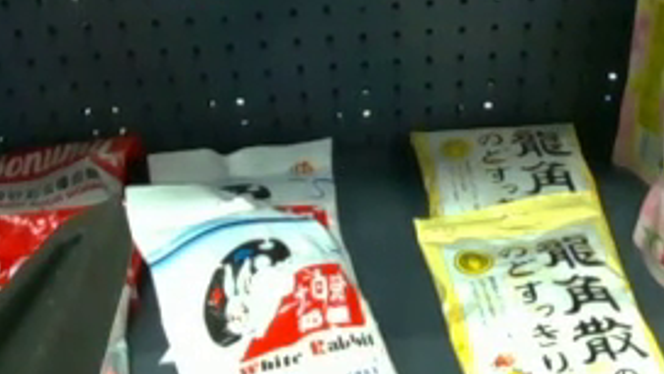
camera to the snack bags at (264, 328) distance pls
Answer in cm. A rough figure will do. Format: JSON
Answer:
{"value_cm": 46}
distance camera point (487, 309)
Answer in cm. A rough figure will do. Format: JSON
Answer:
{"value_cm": 48}
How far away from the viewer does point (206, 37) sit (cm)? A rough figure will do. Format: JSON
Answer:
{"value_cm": 57}
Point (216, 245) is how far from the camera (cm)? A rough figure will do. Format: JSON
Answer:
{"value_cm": 48}
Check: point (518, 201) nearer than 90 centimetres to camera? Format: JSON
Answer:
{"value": true}
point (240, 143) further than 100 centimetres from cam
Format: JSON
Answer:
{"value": false}
